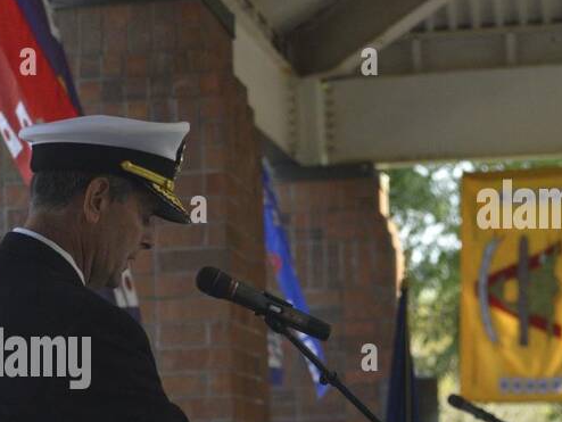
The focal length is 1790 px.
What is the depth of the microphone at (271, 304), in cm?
325.0
